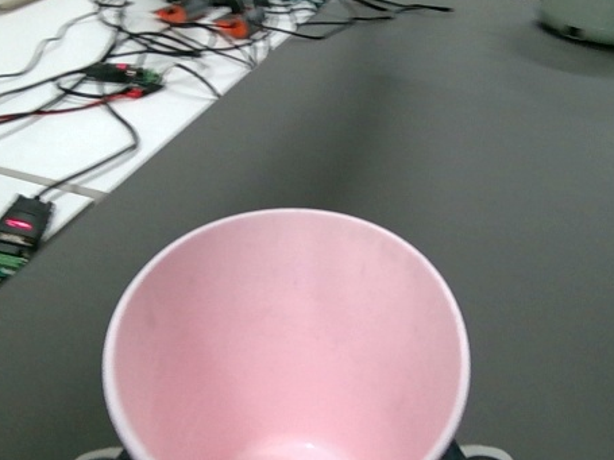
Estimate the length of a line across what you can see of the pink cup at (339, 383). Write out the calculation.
Physical size ≈ 6.8 cm
Opposite edges: (103, 383), (468, 383)
Size in pixels = 468 − 103 = 365 px
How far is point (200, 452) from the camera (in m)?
0.154
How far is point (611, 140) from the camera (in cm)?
68.3
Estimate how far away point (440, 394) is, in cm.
11.4
